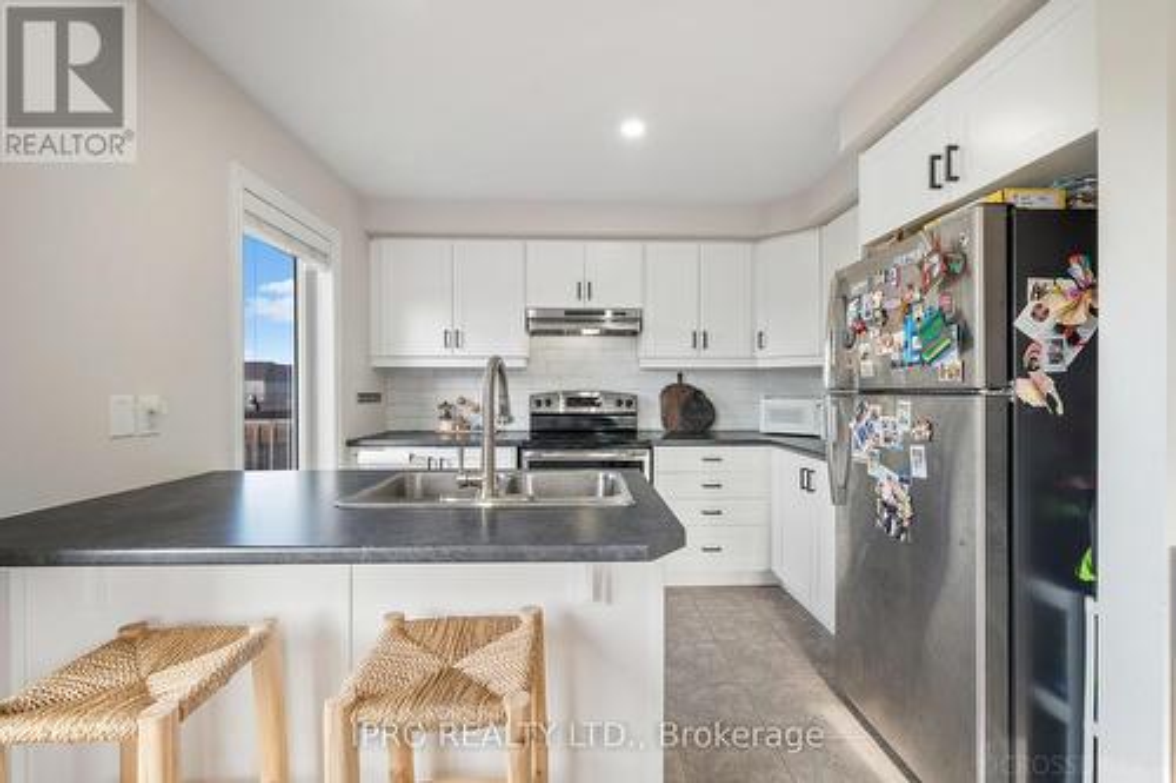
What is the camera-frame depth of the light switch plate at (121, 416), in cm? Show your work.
Edge pixels: (122, 394), (122, 437)
True size across the line of sight ≈ 12.2 cm
Apparent size = 437 − 394 = 43 px
Focal length ≈ 590 px
Depth = focal length × true size ÷ apparent size = 590 × 12.2 ÷ 43 = 167.4 cm
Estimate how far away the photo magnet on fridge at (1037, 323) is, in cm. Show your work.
Edge pixels: (1013, 322), (1055, 322)
True size across the line of sight ≈ 10.1 cm
Apparent size = 1055 − 1013 = 42 px
Depth = focal length × true size ÷ apparent size = 590 × 10.1 ÷ 42 = 141.9 cm
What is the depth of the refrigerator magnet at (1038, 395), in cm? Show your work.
Edge pixels: (1013, 394), (1060, 394)
True size across the line of sight ≈ 11.2 cm
Apparent size = 1060 − 1013 = 47 px
Depth = focal length × true size ÷ apparent size = 590 × 11.2 ÷ 47 = 140.6 cm
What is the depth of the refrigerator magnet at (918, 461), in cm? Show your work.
Edge pixels: (918, 444), (919, 479)
True size across the line of sight ≈ 10.0 cm
Apparent size = √((919 − 918)² + (479 − 444)²) = 35 px
Depth = focal length × true size ÷ apparent size = 590 × 10.0 ÷ 35 = 168.6 cm
